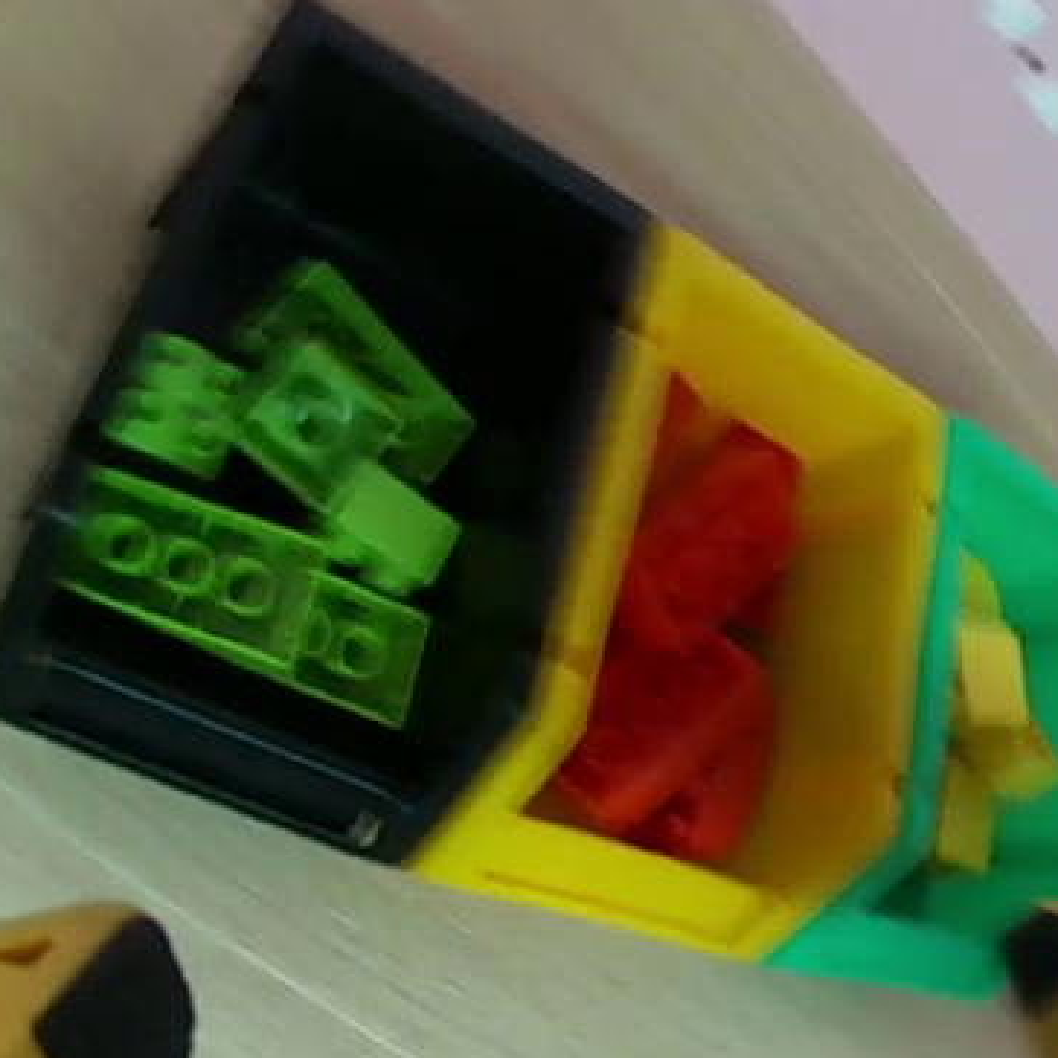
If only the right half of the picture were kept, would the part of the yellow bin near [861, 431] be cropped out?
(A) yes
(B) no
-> B
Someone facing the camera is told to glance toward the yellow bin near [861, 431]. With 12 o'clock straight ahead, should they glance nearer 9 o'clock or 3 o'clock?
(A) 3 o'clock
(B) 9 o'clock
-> B
